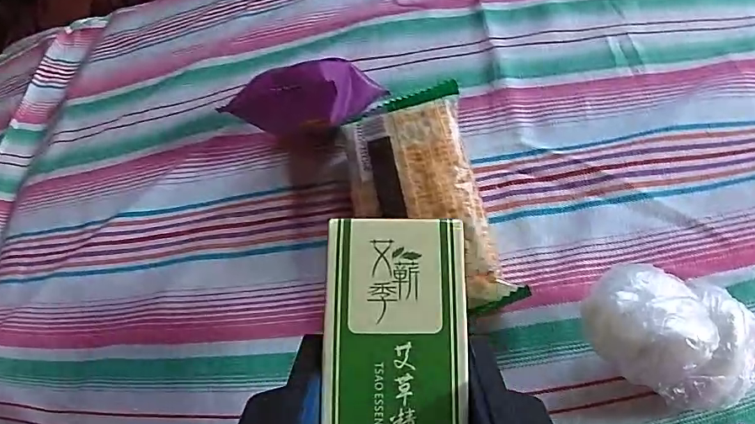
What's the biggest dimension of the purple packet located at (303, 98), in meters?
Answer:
0.065m end to end.
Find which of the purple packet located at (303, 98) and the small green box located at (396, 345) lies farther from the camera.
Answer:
The purple packet is further.
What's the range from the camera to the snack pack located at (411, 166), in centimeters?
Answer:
20.2cm.
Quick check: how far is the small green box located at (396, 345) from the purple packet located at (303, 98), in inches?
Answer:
5.4in
